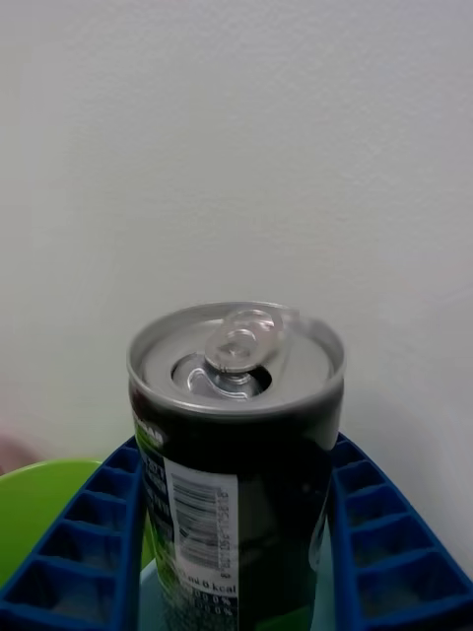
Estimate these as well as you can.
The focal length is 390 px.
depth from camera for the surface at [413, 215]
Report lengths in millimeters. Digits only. 161
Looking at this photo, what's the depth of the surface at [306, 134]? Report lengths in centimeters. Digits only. 16.8
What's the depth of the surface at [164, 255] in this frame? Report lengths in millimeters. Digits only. 223
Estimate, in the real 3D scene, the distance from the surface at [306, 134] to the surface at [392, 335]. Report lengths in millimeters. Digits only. 99
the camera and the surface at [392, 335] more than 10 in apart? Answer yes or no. No
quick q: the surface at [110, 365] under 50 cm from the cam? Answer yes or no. Yes
